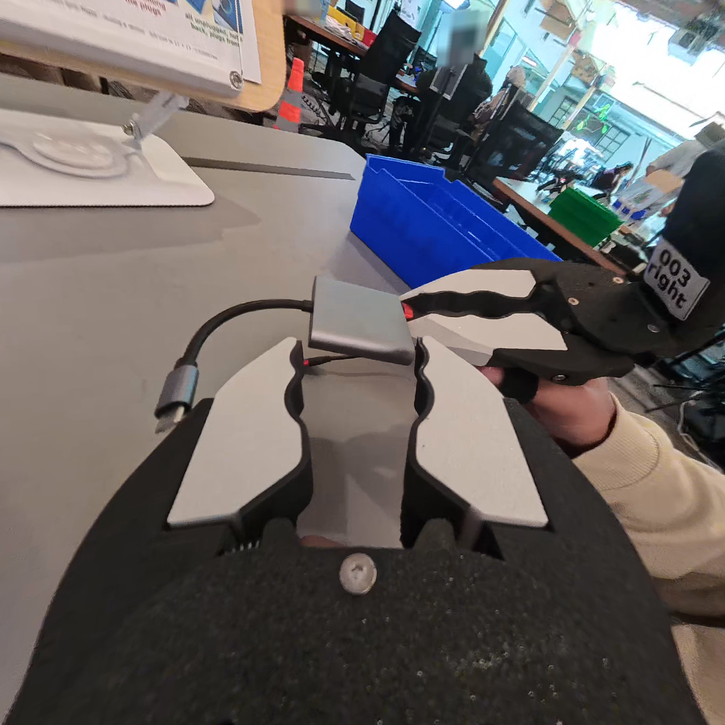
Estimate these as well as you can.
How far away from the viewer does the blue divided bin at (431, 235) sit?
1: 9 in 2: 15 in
2
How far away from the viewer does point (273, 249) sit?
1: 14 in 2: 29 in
1
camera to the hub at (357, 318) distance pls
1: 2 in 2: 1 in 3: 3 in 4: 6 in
4
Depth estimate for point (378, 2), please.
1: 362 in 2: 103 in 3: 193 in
3
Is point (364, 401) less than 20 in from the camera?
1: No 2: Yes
2
